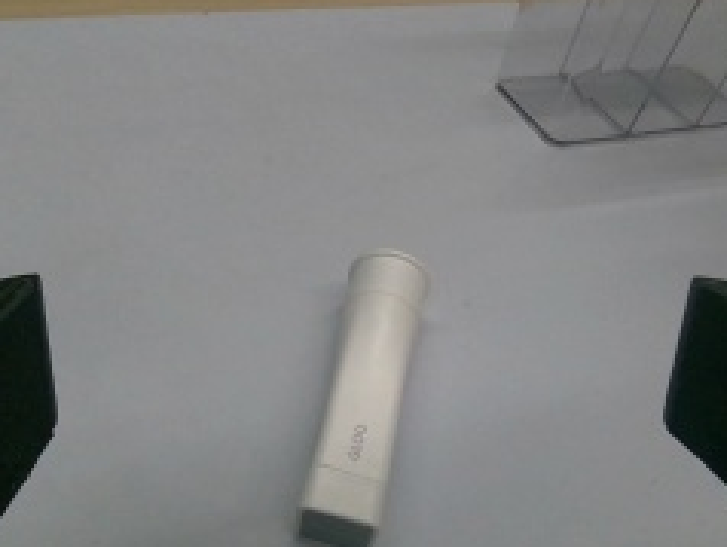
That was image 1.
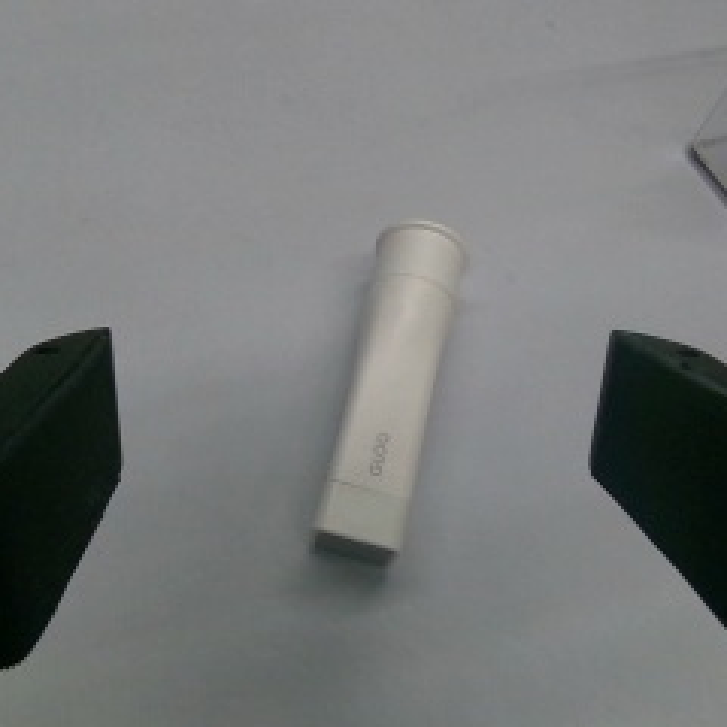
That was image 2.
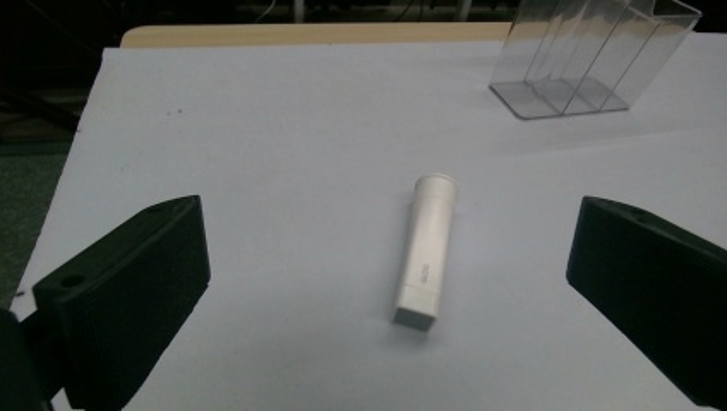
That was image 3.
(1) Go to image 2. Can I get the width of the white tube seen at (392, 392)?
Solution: 2.0 cm
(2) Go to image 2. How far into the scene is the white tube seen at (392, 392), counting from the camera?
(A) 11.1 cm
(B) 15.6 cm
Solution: B
